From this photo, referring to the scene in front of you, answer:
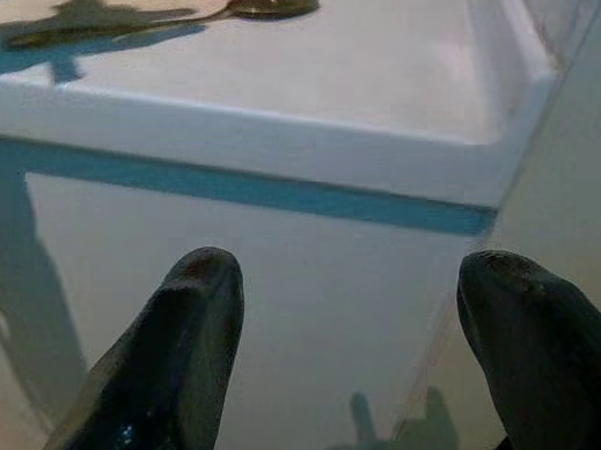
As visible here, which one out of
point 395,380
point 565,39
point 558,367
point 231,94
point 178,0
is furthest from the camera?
point 395,380

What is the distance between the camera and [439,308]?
1.007ft

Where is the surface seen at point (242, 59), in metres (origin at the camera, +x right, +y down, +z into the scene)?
(-0.031, -0.090, 0.257)

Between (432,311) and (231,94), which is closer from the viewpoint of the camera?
(231,94)

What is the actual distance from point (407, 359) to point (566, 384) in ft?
1.002

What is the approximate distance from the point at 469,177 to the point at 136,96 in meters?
0.166

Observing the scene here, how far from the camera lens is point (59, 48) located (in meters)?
0.259

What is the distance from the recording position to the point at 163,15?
29.8 centimetres

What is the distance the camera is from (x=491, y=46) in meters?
0.243

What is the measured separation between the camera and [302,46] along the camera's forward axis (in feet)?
0.898

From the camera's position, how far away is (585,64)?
0.181 metres

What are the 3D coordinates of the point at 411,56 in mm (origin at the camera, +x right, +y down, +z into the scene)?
(64, -97, 269)

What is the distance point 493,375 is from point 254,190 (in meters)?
0.196

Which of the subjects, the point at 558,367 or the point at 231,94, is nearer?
the point at 558,367

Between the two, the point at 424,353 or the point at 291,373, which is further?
the point at 291,373

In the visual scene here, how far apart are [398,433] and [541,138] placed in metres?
0.340

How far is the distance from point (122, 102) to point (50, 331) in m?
0.307

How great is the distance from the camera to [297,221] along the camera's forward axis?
278mm

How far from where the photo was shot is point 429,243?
0.885ft

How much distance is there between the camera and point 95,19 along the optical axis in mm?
289

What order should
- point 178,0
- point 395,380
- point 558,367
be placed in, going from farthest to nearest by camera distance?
point 395,380 > point 178,0 > point 558,367

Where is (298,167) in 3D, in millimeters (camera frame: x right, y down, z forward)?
(-1, -29, 236)

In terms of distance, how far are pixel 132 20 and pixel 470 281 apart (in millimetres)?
273
